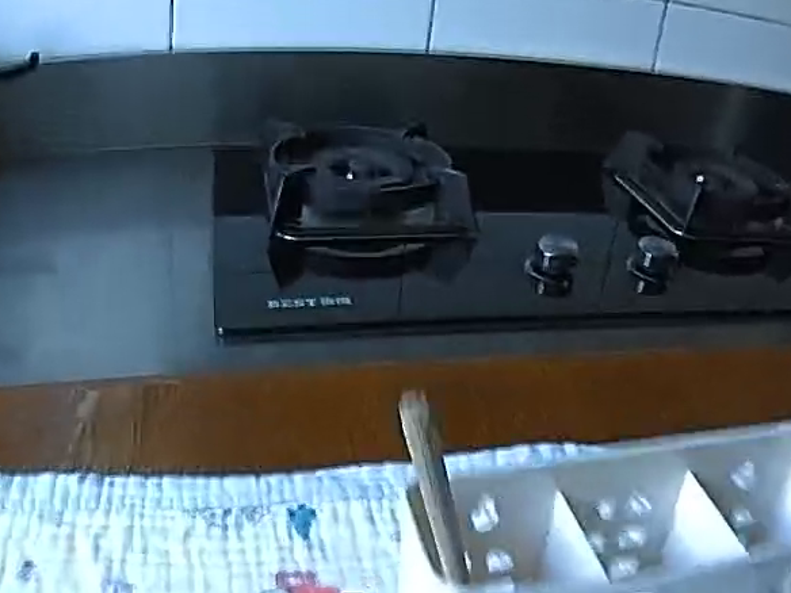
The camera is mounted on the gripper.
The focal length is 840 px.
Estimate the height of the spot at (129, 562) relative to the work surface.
0.0in
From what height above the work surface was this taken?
13.5in
